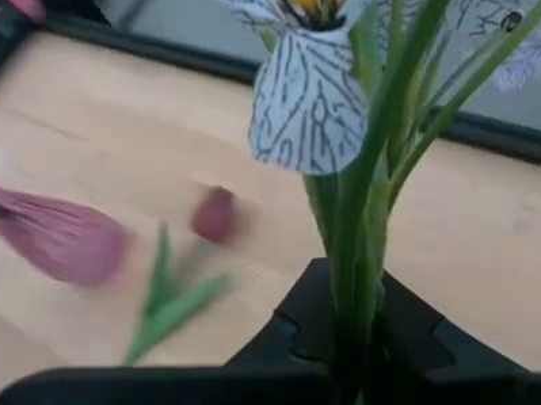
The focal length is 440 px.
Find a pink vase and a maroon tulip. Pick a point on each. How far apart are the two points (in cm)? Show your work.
Pink vase: at (69, 239), depth ≈ 35.0 cm
Maroon tulip: at (214, 213), depth ≈ 35.2 cm
Offset across the image ≈ 11.9 cm
Depth offset = 35.2 − 35.0 = 0.2 cm
Distance = √(offset across the image² + depth offset²) = √(11.9² + 0.2²) = 11.9 cm
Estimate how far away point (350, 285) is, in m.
0.079
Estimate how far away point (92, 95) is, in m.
0.489
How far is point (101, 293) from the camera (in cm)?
38.0
